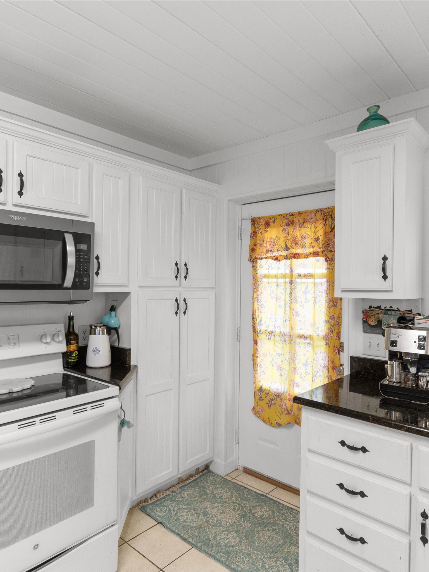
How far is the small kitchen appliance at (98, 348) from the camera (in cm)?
230.8
